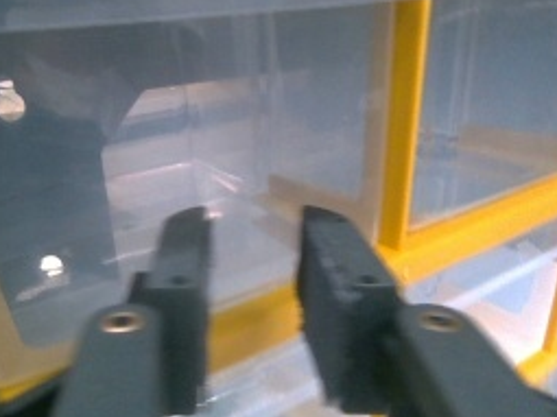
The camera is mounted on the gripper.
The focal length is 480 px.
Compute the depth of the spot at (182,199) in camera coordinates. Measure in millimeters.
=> ~119 mm.
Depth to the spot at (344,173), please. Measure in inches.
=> ~5.8 in.
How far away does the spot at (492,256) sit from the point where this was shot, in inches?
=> ~7.5 in.
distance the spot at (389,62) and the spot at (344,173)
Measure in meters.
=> ~0.034 m.
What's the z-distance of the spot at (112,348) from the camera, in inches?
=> ~2.4 in.
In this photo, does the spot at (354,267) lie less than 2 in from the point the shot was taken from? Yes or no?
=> No.
